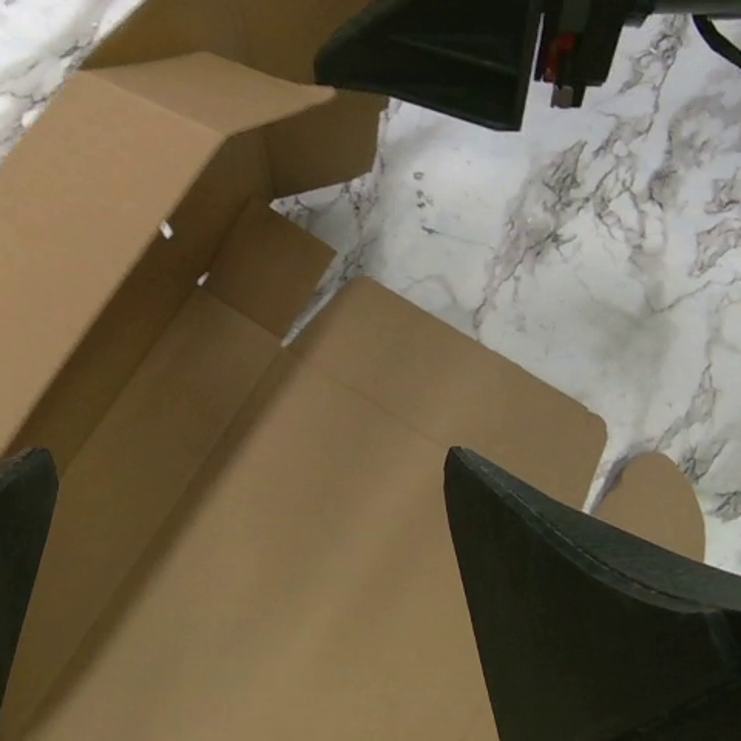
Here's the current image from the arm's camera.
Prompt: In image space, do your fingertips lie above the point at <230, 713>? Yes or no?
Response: Yes.

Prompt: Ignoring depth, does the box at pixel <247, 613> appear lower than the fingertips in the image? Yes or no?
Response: Yes.

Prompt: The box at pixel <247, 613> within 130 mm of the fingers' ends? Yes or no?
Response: No.

